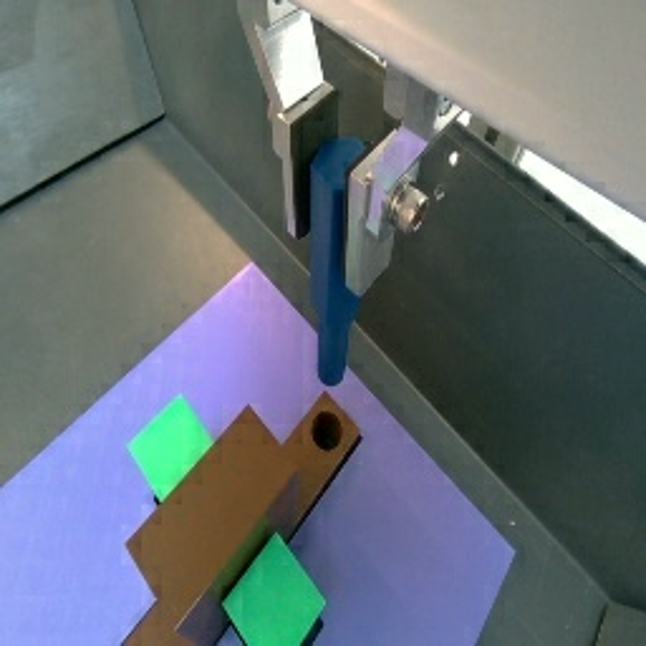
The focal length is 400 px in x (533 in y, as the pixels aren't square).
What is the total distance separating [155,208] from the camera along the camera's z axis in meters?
0.395

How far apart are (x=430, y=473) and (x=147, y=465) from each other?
0.164 metres

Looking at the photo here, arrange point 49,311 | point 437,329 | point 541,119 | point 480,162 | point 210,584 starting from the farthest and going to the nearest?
point 49,311
point 437,329
point 480,162
point 210,584
point 541,119

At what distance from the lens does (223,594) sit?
160mm

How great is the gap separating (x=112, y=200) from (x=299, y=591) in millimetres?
352

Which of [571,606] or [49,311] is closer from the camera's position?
[571,606]

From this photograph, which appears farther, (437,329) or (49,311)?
(49,311)

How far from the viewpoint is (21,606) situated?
196 millimetres

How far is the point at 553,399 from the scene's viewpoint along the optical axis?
0.261 meters

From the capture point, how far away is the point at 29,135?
383 millimetres

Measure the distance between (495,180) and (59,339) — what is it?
34.3cm

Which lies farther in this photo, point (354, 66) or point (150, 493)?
point (354, 66)

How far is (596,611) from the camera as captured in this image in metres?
0.270

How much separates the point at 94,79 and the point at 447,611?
18.96 inches

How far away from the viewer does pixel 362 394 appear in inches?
10.45

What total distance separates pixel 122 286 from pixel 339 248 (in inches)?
10.75

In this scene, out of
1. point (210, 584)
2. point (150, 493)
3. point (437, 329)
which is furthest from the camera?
point (437, 329)

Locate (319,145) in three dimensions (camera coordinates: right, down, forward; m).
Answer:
(0.001, -0.047, 0.140)

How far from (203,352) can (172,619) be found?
15.1 cm

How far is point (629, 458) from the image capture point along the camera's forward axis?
0.240 metres

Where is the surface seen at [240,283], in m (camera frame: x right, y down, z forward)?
(-0.056, -0.022, 0.296)

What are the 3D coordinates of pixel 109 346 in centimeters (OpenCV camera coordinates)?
(-17.0, 1.5, 32.3)

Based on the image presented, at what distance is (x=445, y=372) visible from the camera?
0.311 metres
